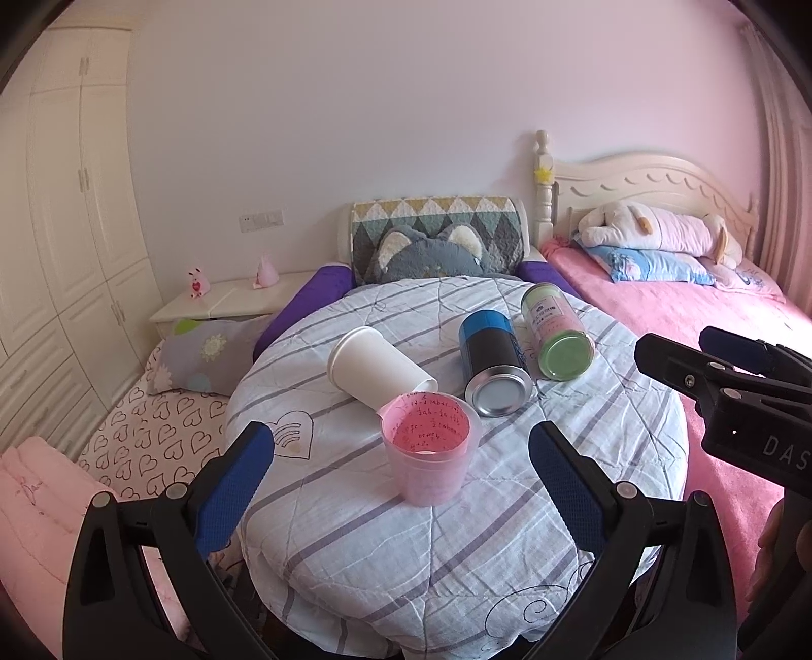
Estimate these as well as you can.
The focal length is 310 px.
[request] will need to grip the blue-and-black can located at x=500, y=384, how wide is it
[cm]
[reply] Around 5.9 centimeters across.
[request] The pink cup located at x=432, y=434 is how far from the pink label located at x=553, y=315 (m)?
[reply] Looks like 0.198 meters.
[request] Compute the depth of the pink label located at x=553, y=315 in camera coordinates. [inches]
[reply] Around 12.8 inches.
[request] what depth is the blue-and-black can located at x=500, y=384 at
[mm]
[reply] About 268 millimeters.
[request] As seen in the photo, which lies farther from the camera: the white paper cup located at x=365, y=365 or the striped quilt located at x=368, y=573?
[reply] My answer is the white paper cup.
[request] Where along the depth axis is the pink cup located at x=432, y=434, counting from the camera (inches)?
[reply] It's roughly 9.7 inches from the lens.
